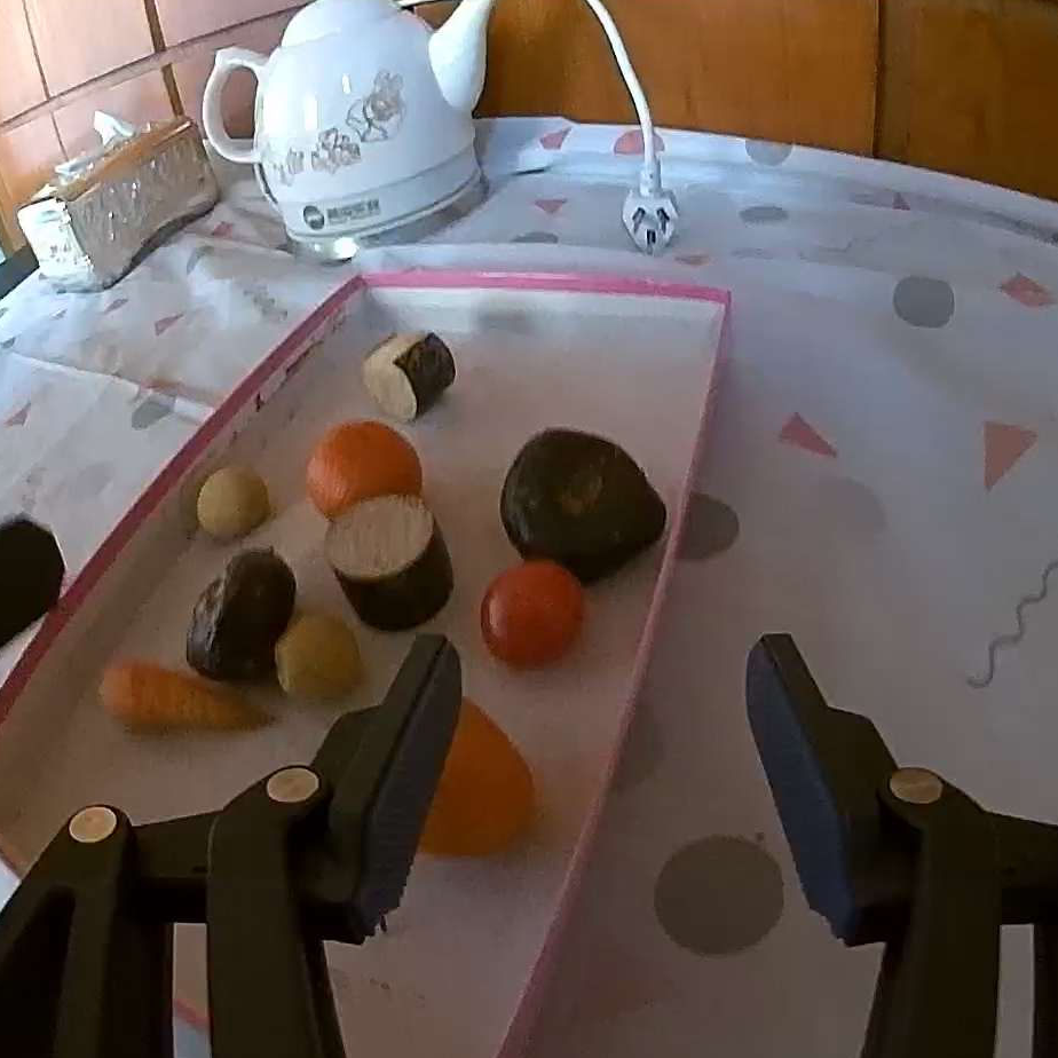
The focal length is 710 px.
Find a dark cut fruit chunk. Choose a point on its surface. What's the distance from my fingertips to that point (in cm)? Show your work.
Where the fingertips would meet: pixel (606, 652), depth ≈ 12.9 cm
Dark cut fruit chunk: pixel (582, 506), depth ≈ 20.5 cm
Ahead = object depth - fingertip depth = 20.5 - 12.9 = 7.6 cm
Right of the fingertips ≈ -0.7 cm
Down from the fingertips ≈ -2.3 cm
Total distance = √(ahead² + right² + down²) = √(7.6² + (-0.7)² + (-2.3)²) = 8.0 cm
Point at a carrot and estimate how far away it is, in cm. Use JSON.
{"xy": [149, 697], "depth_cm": 17.0}
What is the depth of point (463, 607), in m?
0.210
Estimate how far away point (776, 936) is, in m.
0.133
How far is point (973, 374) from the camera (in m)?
0.287
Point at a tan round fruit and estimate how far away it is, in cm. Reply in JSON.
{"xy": [231, 500], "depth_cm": 22.8}
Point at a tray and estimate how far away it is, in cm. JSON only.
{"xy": [614, 356], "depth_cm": 30.1}
